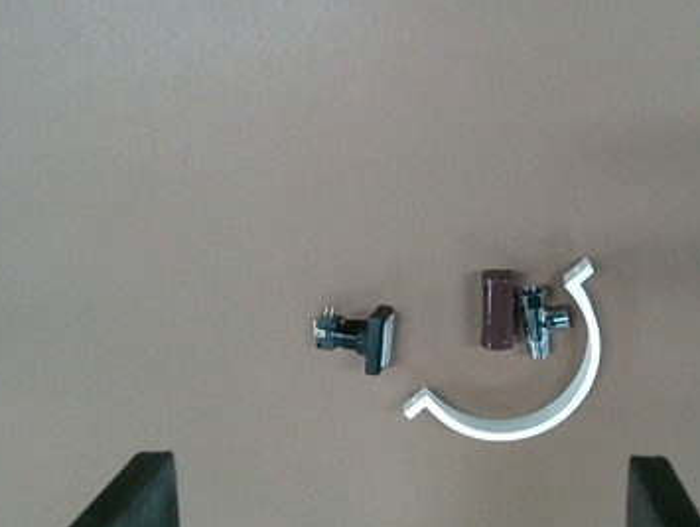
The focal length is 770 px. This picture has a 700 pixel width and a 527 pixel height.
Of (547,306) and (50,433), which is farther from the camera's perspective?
(50,433)

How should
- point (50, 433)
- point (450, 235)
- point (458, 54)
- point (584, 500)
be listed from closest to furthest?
1. point (458, 54)
2. point (450, 235)
3. point (584, 500)
4. point (50, 433)

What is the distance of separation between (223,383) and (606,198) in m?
0.36

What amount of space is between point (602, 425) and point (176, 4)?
491 mm

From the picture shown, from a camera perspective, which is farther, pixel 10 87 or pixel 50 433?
pixel 50 433

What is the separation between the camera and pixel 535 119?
58.5 cm

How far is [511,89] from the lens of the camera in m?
0.58

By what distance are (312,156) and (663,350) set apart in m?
0.33

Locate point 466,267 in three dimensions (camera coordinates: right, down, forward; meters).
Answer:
(0.096, 0.003, 0.625)

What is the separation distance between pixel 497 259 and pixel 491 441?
162mm

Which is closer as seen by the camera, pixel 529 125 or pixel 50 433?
pixel 529 125

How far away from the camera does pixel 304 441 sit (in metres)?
0.69

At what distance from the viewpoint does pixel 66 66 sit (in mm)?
627

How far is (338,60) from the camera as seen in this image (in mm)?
595

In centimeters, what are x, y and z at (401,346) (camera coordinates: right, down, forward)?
(4.5, 6.9, 65.1)

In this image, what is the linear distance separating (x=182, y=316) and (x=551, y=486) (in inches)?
13.78

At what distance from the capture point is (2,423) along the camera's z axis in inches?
28.41

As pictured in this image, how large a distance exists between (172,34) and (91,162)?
4.93 inches

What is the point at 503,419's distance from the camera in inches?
25.78

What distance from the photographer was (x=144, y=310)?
675mm

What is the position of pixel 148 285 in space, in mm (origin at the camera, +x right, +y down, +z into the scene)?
(-166, 17, 668)

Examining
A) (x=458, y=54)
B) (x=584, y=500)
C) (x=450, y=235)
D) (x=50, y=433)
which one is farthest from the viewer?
(x=50, y=433)

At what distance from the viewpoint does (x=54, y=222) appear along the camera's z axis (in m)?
0.66
